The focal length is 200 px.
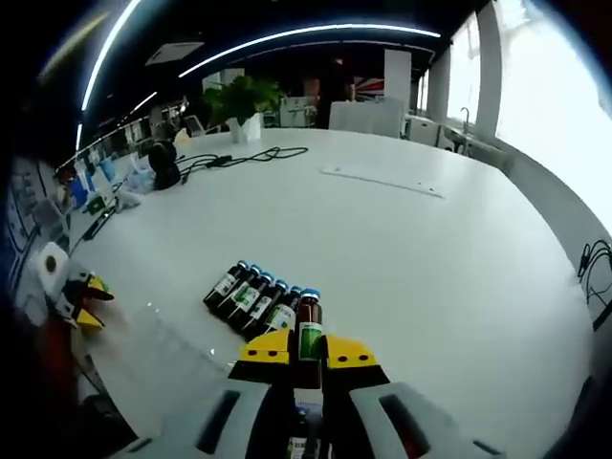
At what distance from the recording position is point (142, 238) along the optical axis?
0.28 m

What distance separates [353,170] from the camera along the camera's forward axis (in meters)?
0.48

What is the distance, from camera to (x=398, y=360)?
0.469 ft

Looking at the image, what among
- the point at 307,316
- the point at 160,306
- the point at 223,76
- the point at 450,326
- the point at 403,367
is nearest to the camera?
the point at 307,316

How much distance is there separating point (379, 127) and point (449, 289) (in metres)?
1.16

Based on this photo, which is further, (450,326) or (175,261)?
(175,261)

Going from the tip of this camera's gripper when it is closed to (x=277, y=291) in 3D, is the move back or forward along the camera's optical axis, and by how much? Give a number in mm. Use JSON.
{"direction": "forward", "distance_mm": 65}

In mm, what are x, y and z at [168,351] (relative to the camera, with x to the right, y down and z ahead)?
(-152, 122, 140)

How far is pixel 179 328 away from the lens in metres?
0.16

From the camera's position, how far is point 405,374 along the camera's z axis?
5.16 inches

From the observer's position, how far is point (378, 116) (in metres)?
1.05

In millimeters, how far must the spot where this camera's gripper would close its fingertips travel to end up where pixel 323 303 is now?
72

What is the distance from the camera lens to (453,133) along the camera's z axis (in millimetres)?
1535

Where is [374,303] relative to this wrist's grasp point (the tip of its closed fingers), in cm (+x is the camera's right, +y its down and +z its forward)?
(5.0, 1.8, 6.7)

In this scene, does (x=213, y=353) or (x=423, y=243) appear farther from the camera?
(x=423, y=243)

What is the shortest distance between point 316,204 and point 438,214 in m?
0.23

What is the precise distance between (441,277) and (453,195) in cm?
28.5

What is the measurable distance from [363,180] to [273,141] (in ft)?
1.73

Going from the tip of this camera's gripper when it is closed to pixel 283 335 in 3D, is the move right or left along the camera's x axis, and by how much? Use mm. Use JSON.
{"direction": "left", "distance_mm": 28}

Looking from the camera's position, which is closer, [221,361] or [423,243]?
[221,361]

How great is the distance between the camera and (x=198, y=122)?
2461 millimetres

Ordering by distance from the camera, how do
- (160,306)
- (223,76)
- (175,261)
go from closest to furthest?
(160,306) < (175,261) < (223,76)

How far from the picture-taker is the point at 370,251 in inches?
10.07

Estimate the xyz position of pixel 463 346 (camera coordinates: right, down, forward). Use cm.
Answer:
(15.1, 11.5, 13.9)

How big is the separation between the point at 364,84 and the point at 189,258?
6.08 meters

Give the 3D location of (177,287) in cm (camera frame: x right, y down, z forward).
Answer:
(-17.7, 6.9, 20.7)

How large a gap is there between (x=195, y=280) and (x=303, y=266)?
0.461 ft
